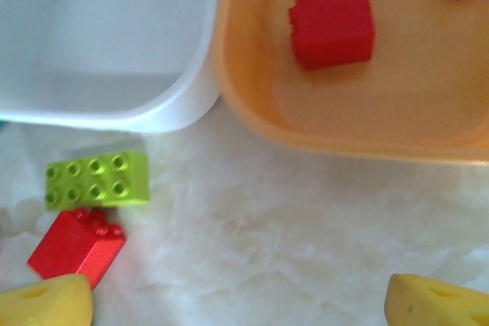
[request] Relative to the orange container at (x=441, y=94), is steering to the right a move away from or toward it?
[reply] toward
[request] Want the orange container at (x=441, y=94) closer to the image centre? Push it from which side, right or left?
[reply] right
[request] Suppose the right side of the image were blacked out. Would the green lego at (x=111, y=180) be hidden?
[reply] no
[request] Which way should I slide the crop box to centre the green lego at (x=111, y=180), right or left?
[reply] left
